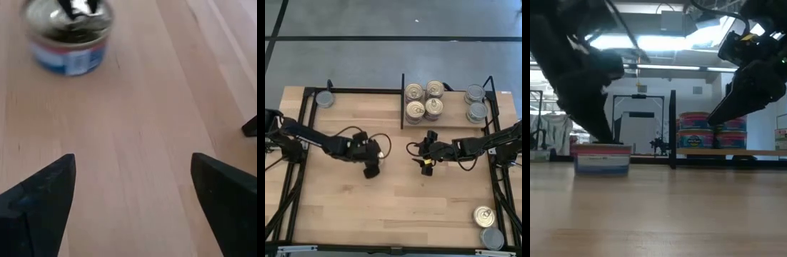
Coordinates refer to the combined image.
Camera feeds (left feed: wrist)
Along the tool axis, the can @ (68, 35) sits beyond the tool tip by 0.122 m.
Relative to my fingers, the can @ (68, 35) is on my left.
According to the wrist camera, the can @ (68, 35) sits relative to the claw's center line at 0.060 m up.
